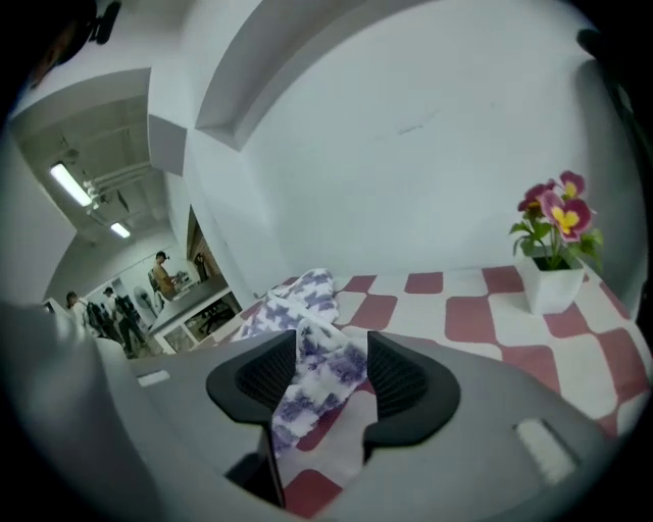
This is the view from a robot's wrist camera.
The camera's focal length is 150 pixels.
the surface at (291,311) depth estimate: 0.26m
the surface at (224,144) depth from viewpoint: 0.49m
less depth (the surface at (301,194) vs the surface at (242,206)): the surface at (301,194)
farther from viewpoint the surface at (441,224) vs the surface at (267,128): the surface at (267,128)
